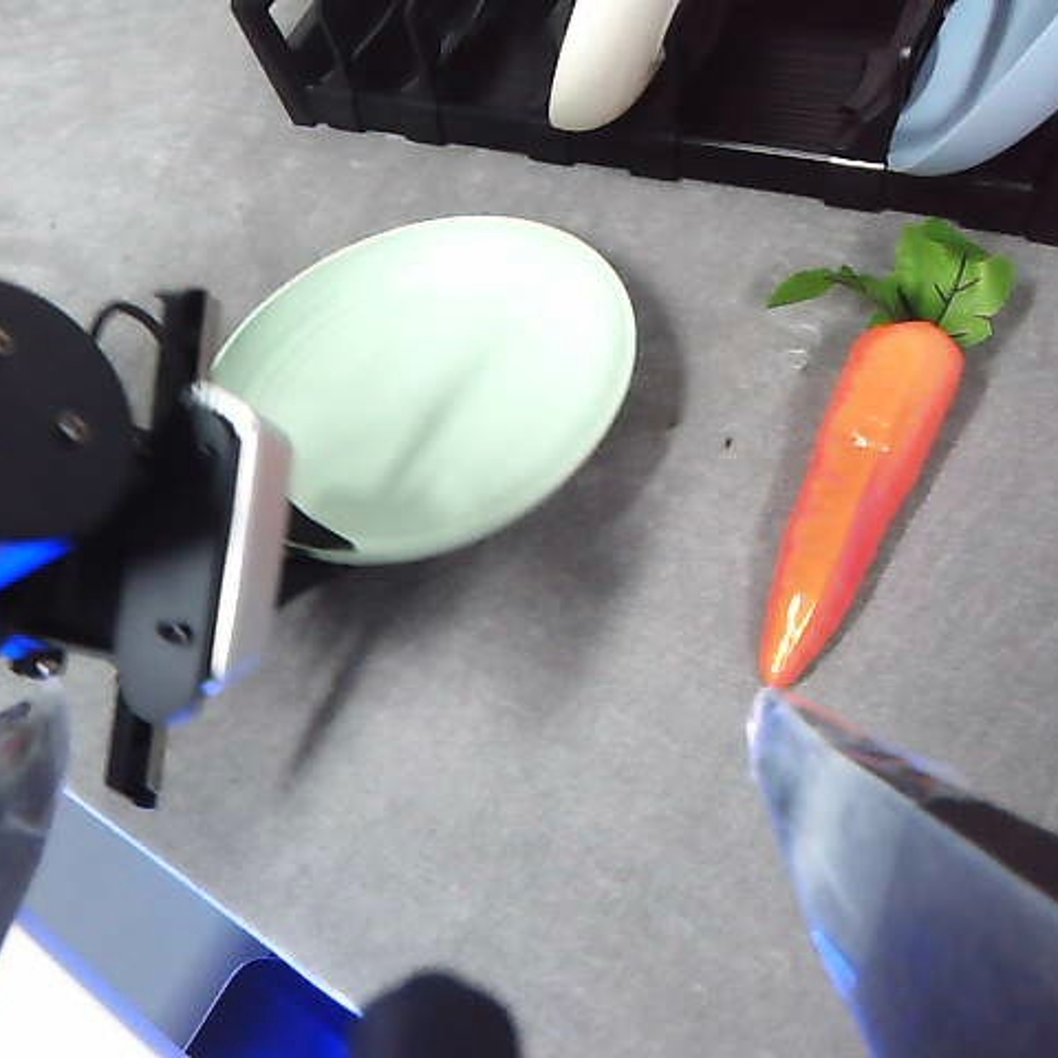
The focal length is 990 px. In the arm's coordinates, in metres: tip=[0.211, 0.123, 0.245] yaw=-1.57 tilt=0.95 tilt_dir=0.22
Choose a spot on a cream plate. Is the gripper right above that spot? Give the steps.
Cream plate: pixel (611, 58)
Going straight down, the gripper lands at: (613, 965)
Offset right in the picture ≈ 0.040 m
Offset up in the picture ≈ 0.309 m
Picture right, in the arm's axes = (cos(yaw), sin(yaw)) = (cos(-1.57), sin(-1.57)) = (0.001, -1.000)
Picture up, in the arm's axes = (-sin(yaw), cos(yaw)) = (1.000, 0.001)
Move = offset right * picture right + offset up * picture up = 0.040 * (0.001, -1.000) + 0.309 * (1.000, 0.001) = (0.309, -0.040) m
Target = tip + move = (0.211, 0.123) + (0.309, -0.040) = (0.520, 0.083) m
Length of the move = sqrt(0.309^2 + (-0.040)^2) = 0.312 m
Lined up (within 0.02 m)? 0.312 >= 0.02, so no
